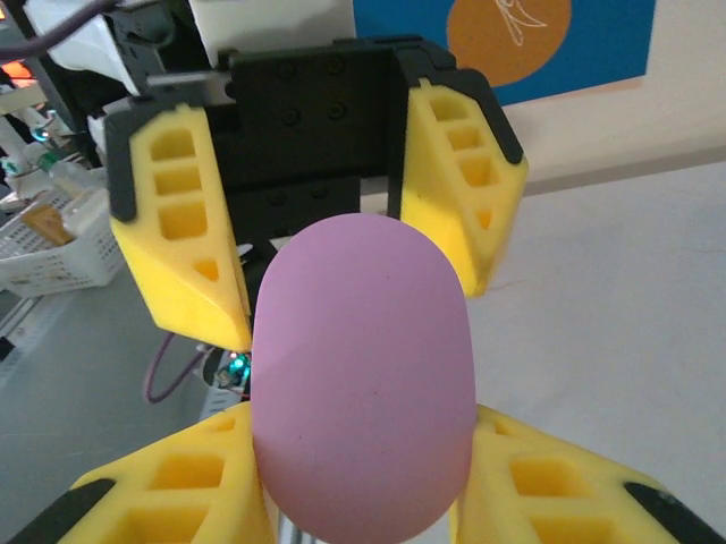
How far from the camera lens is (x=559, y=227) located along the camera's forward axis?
1.992 ft

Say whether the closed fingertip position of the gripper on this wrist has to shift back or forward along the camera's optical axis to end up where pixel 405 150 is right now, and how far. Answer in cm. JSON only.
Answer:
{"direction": "forward", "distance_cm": 4.7}

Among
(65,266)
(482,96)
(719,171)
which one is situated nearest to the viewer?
(482,96)

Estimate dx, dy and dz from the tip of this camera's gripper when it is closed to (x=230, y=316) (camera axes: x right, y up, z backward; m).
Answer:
(-0.029, 0.024, -0.002)

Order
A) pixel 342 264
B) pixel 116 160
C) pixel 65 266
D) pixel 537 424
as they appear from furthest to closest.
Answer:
pixel 65 266
pixel 537 424
pixel 116 160
pixel 342 264

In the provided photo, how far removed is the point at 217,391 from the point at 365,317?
1.619ft

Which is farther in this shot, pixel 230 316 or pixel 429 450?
pixel 230 316

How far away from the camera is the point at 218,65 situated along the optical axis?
144mm

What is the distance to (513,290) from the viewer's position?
53.5cm

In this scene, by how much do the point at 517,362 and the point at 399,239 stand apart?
0.415m

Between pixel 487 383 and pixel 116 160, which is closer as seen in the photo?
pixel 116 160

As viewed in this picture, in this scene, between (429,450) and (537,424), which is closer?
(429,450)

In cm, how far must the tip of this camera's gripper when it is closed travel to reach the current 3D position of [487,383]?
37.8

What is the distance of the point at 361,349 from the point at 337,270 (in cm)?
1.4

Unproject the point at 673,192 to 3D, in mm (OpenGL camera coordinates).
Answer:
(434, 108, -608)

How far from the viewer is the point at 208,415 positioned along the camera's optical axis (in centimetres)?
49.5

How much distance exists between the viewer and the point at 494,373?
1.474ft

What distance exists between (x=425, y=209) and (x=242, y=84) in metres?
0.068

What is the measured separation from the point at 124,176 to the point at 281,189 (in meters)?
0.061

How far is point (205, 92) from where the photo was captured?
0.136 m

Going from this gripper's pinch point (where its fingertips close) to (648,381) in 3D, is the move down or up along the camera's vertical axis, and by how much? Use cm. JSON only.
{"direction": "down", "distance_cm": 6.8}

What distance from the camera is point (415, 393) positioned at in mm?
73

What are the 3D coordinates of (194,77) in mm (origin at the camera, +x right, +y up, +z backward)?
(-51, 60, -137)

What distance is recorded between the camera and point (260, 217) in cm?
16.5

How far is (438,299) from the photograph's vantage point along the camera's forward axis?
0.079 m

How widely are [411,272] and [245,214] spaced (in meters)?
0.099

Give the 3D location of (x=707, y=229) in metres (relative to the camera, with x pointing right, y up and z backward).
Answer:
(0.424, 0.050, -0.537)
